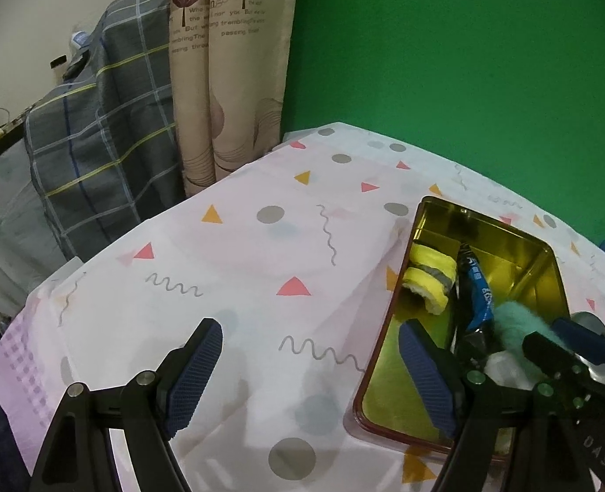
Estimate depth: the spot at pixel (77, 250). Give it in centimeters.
51.2cm
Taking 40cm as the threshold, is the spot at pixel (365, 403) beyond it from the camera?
no
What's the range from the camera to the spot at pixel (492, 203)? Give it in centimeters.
34.4cm
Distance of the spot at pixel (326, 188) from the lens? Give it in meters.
0.348m
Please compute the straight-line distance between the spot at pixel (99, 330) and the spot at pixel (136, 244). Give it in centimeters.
11.2cm
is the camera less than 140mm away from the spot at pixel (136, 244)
no
